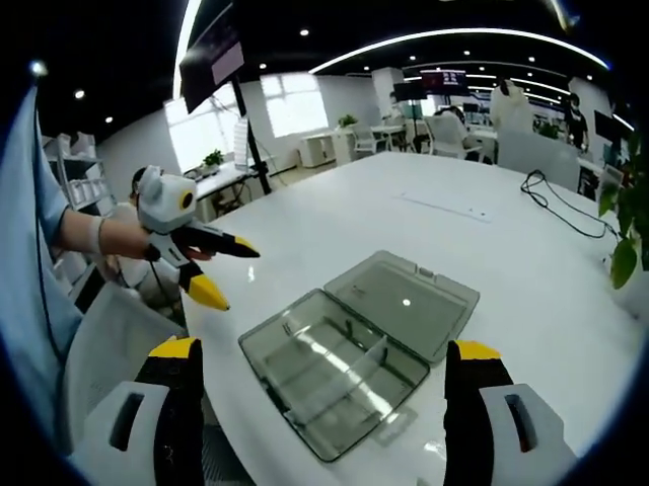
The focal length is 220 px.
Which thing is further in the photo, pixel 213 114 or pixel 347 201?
pixel 213 114

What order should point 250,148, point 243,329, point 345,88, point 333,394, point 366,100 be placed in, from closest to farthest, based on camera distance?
point 333,394
point 243,329
point 250,148
point 345,88
point 366,100

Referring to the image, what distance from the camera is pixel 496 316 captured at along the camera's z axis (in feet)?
0.640

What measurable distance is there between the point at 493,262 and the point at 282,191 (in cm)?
74.0

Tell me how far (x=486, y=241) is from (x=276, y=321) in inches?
14.80

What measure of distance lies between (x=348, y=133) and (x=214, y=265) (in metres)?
3.540

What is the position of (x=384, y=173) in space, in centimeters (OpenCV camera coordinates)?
(22.7, -28.1, 76.1)

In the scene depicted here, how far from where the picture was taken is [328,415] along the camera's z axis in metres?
0.157

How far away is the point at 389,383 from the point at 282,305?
0.186m

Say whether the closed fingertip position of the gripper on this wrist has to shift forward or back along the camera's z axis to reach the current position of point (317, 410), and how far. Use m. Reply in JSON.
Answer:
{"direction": "forward", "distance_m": 0.034}

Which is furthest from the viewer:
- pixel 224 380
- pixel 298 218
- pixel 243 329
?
pixel 298 218

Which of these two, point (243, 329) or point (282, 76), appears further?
point (282, 76)

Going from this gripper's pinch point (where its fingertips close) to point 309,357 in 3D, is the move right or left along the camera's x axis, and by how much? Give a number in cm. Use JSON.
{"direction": "left", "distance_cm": 2.1}

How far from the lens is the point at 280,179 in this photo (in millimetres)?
4163

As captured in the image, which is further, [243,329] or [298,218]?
[298,218]

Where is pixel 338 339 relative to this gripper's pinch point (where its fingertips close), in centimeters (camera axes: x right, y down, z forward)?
(1.1, 4.6, 10.8)

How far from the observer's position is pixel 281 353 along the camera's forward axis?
23.0cm

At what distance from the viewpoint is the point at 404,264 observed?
0.278 metres

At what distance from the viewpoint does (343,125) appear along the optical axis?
11.708 ft

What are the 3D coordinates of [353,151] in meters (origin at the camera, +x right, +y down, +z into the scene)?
(0.489, -1.670, 3.443)

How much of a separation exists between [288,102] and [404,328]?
5.375 metres

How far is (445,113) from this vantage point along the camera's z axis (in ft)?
4.934

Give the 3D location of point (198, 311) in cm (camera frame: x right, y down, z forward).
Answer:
(-22.2, 11.2, 31.6)

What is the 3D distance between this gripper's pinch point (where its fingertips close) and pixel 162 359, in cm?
9.8

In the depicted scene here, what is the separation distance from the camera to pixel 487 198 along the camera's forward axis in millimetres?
449

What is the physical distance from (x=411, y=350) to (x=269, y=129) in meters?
5.084

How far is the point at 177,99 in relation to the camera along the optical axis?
2877 millimetres
